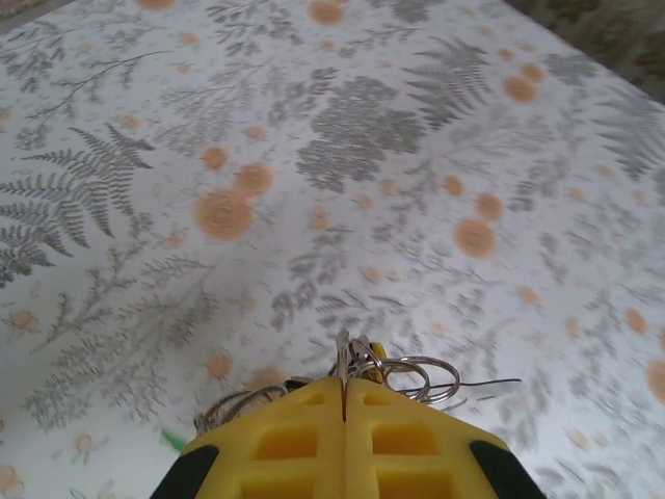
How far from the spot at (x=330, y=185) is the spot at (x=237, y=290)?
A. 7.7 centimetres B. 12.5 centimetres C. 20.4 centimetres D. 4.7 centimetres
B. 12.5 centimetres
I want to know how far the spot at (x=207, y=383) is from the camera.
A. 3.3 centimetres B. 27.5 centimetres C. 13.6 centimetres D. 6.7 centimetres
B. 27.5 centimetres
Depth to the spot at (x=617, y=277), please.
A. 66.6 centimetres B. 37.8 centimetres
B. 37.8 centimetres
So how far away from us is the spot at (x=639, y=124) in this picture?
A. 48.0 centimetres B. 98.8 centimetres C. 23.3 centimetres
A. 48.0 centimetres
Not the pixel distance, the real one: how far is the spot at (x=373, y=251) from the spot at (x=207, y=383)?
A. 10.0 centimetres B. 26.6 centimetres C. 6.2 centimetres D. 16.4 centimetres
D. 16.4 centimetres
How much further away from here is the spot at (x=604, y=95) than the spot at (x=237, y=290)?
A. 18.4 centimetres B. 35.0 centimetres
A. 18.4 centimetres
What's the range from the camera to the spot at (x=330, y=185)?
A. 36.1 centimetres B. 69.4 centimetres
A. 36.1 centimetres
